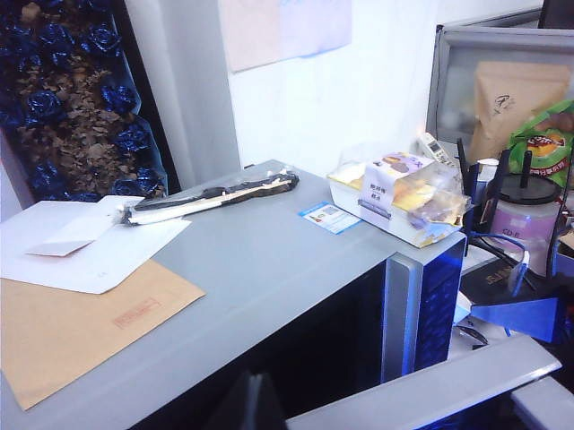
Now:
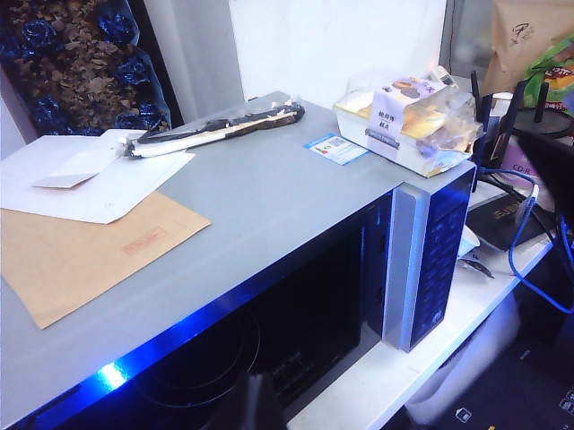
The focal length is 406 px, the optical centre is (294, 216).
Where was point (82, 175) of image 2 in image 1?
[77, 242]
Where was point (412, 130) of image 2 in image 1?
[402, 202]
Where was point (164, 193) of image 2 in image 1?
[158, 262]
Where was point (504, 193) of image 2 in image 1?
[495, 258]
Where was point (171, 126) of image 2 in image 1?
[168, 191]
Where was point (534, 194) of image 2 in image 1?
[525, 261]
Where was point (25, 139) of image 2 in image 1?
[22, 204]
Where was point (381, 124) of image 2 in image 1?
[373, 196]
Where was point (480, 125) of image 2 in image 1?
[468, 198]
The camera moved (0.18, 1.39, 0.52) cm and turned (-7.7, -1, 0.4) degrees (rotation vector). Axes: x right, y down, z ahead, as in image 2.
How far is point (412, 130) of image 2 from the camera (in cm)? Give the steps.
In image 1: (402, 202)
Lens distortion: small
With the camera's turn undone = (402, 202) rotated by (7.7, 1, -0.4) degrees = (411, 146)
Shift in y = 146 - 130 = 16 px
Pixels from centre = 146 - 216 = -70 px
Depth = (focal length * move down - pixels from centre * move ahead) / shift = (406 * 1.39 - (-70) * 0.52) / 16 = (564.34 - (-36.4)) / 16 = 600.74 / 16 = 37.5 cm
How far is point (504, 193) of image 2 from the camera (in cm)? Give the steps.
In image 1: (495, 258)
Lens distortion: small
With the camera's turn undone = (495, 258) rotated by (7.7, 1, -0.4) degrees = (503, 202)
Shift in y = 202 - 193 = 9 px, too small to triangulate
Depth by eye: about 73.7 cm
